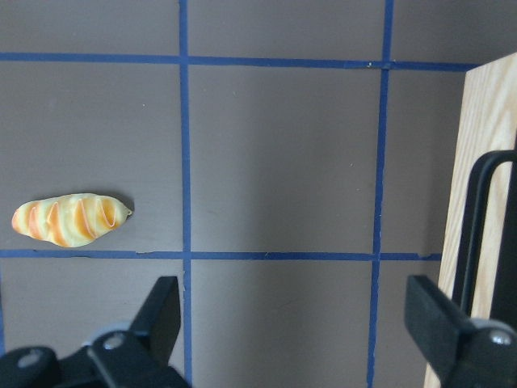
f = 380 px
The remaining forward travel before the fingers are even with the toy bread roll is 254 mm.
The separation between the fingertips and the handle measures 144 mm.
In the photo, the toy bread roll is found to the left of the gripper.
